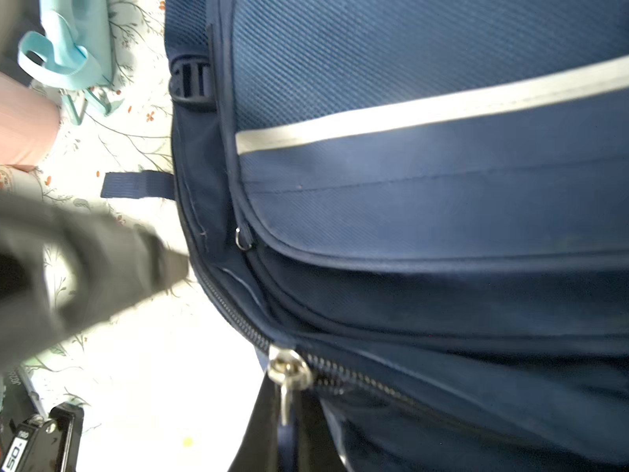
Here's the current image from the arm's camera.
Quick one: depth of the point at (114,70)? -> 27.3 centimeters
How far does the point at (149,106) lie from the point of view of this shot? -> 25.0 centimeters
Report the depth value at the point at (98,432). -> 20.4 centimeters
Please tell me the depth of the point at (140,377) as seen from the camera. -> 20.3 centimeters
Tell me: the point at (317,59) or the point at (81,447), which is nearer the camera? -> the point at (317,59)
camera to the point at (64,432) distance pls -> 20.1 centimeters
Give the 3D distance separating the point at (149,106) and the point at (114,70). -> 8.0 centimeters
